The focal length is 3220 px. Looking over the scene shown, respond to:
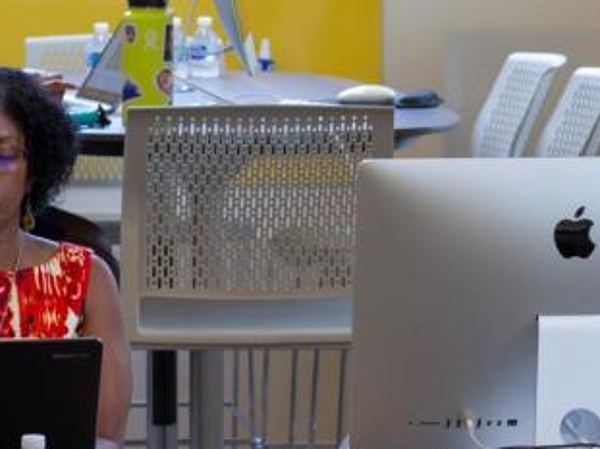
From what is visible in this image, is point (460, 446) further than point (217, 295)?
No

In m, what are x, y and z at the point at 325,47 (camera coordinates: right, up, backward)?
(0.07, 0.49, -8.85)

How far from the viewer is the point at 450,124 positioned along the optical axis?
6.48 meters

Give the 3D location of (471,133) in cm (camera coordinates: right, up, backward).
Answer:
(47, 25, -887)

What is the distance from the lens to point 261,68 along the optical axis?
8.27m

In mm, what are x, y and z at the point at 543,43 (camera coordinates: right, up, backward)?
(670, 500, -8844)

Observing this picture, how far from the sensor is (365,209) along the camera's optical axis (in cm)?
379

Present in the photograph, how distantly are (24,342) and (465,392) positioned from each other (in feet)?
1.74

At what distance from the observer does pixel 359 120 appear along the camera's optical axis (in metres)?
5.70

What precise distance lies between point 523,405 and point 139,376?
195 inches

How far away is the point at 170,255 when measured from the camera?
5.73 metres

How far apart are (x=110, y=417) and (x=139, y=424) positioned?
4.30 m

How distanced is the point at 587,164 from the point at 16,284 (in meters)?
1.10

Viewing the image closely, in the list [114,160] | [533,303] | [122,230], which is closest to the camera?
[533,303]

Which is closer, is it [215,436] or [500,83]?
[215,436]

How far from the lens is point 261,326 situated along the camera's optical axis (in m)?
5.82

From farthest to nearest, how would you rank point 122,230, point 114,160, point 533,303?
point 114,160 → point 122,230 → point 533,303

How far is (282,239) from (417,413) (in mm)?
1931

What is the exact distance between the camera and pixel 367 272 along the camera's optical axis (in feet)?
12.5

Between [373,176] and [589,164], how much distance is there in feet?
0.84

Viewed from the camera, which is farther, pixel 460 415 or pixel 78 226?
pixel 78 226

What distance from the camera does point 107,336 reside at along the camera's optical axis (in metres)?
4.58

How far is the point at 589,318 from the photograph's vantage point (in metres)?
3.80
